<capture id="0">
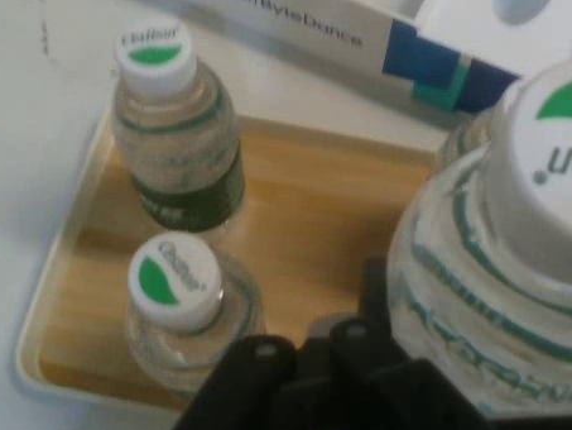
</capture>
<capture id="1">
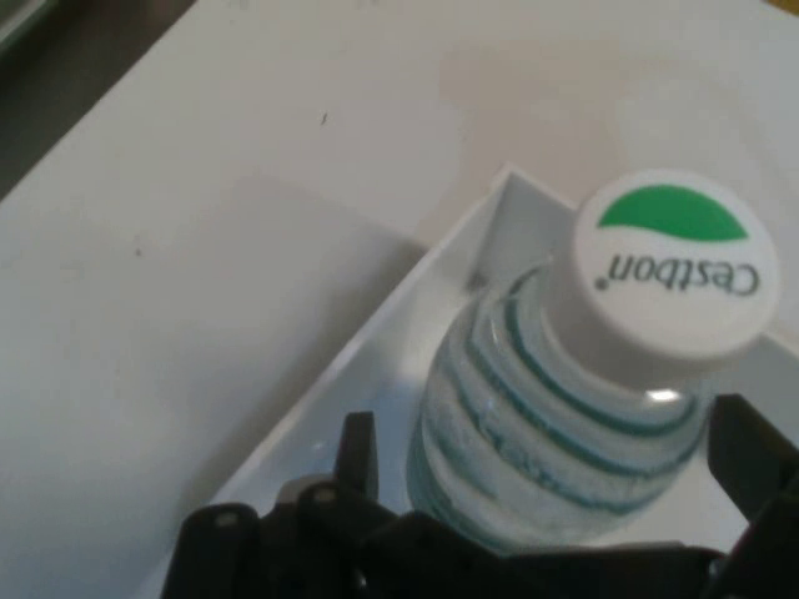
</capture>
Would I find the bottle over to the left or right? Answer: right
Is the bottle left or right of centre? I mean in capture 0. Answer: left
